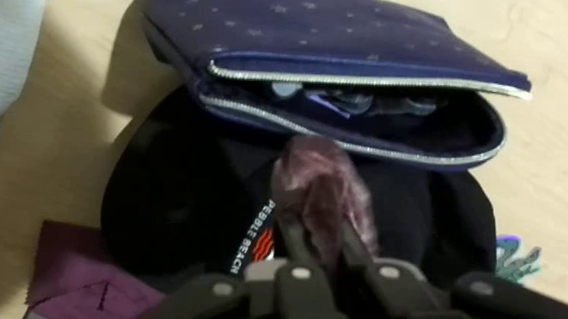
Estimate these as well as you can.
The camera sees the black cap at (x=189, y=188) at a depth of 333mm.
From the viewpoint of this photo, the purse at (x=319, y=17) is 274mm away.
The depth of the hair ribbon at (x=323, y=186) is 165mm.
